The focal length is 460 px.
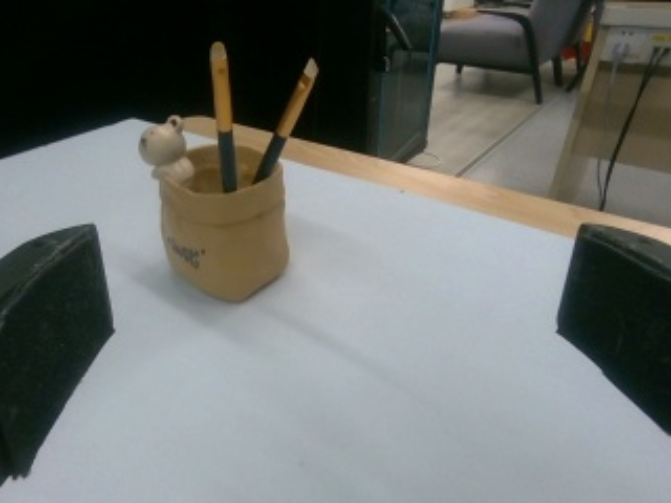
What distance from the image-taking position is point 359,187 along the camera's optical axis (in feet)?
1.39

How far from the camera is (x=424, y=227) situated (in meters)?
0.36

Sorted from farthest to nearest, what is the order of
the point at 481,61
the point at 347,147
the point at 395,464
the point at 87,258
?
the point at 481,61 > the point at 347,147 > the point at 395,464 > the point at 87,258

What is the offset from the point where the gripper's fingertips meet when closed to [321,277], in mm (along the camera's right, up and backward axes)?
(-10, -11, -196)

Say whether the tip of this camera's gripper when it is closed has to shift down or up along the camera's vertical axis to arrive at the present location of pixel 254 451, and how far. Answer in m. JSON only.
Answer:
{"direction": "down", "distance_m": 0.083}

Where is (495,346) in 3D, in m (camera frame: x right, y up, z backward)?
(0.088, -0.053, -0.258)

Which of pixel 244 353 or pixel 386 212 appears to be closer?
pixel 244 353

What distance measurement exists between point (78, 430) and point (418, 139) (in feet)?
6.87

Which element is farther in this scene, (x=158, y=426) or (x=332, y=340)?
(x=332, y=340)

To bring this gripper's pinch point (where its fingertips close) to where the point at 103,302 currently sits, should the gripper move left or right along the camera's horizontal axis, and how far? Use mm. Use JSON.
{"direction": "left", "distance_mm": 46}

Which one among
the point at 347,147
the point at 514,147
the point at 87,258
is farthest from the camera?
the point at 514,147

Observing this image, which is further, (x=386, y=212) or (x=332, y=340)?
(x=386, y=212)

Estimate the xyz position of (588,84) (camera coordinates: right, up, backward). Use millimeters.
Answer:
(708, 470, -1331)

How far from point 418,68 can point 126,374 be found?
1.85 metres

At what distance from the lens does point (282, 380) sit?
9.22 inches

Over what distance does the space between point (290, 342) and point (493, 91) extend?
3.51 meters

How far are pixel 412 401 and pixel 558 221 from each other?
264 mm

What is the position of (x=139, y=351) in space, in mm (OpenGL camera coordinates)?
(-110, -56, -248)

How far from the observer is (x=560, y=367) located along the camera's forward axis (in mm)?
247

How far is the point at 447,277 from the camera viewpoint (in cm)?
31.2

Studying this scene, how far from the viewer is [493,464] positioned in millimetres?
200

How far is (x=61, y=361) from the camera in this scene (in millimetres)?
73

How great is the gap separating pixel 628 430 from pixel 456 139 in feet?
8.07

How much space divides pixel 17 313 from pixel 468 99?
342.3 centimetres

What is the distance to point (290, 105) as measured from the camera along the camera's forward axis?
22.6cm

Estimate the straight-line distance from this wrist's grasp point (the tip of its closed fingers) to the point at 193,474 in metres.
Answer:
0.13

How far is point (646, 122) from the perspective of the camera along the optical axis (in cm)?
128.8
